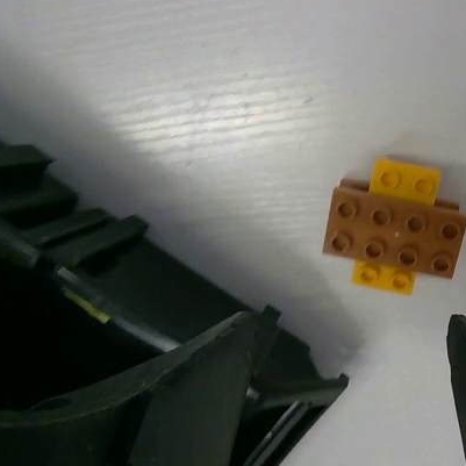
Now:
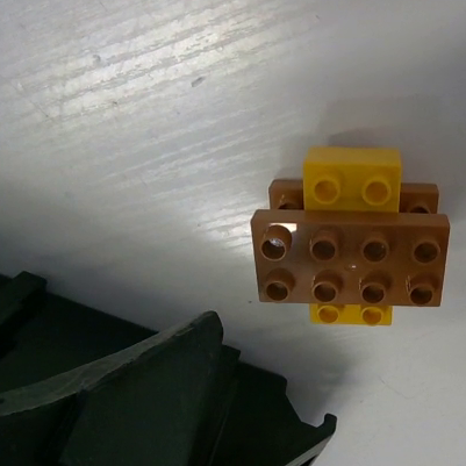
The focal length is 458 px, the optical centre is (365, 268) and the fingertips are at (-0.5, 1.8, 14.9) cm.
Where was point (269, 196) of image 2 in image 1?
[340, 185]
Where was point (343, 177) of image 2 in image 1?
[401, 173]
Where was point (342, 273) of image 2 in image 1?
[388, 238]
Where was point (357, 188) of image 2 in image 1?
[409, 181]
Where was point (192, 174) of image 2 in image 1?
[284, 164]
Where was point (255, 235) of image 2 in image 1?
[334, 199]
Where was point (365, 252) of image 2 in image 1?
[408, 224]
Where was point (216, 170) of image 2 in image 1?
[303, 163]
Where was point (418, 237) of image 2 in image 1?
[446, 220]
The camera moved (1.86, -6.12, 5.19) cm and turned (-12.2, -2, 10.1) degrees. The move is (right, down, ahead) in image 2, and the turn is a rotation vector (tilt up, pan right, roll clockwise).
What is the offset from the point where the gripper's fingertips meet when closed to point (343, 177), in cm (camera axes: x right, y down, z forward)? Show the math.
Same point in image 1: (401, 173)
Lens distortion: small
With the camera's turn undone = (401, 173) rotated by (12.2, 2, -10.1) degrees = (393, 58)
Shift in y = 58 - 177 = -119 px
Pixels from centre = 58 - 268 = -210 px
Depth = (focal length * move down - pixels from centre * move ahead) / shift = (458 * (-6.12) - (-210) * 5.19) / (-119) = (-2802.96 - (-1089.9)) / (-119) = -1713.06 / (-119) = 14.4 cm
Right of the camera = (x - centre x) * depth / focal length = (343 - 365) * 14.4 / 458 = -0.7 cm
Down from the camera = (y - centre y) * depth / focal length = (177 - 268) * 14.4 / 458 = -2.9 cm
Offset = (right, down, depth) - fingertips = (-0.7, -2.9, 14.4) - (-0.5, 1.8, 14.9) = (-0.2, -4.7, -0.5) cm
If I closed now, would that point be between the fingertips? no
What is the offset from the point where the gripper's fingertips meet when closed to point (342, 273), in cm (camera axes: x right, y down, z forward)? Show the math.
Same point in image 1: (388, 238)
Lens distortion: small
With the camera's turn undone = (388, 238) rotated by (12.2, 2, -10.1) degrees = (391, 132)
Shift in y = 132 - 273 = -141 px
Pixels from centre = 132 - 268 = -136 px
Depth = (focal length * move down - pixels from centre * move ahead) / shift = (458 * (-6.12) - (-136) * 5.19) / (-141) = (-2802.96 - (-705.84)) / (-141) = -2097.12 / (-141) = 14.9 cm
Right of the camera = (x - centre x) * depth / focal length = (342 - 365) * 14.9 / 458 = -0.7 cm
Down from the camera = (y - centre y) * depth / focal length = (273 - 268) * 14.9 / 458 = 0.2 cm
Offset = (right, down, depth) - fingertips = (-0.7, 0.2, 14.9) - (-0.5, 1.8, 14.9) = (-0.2, -1.6, 0.0) cm
If I closed now, would that point be between the fingertips? maybe
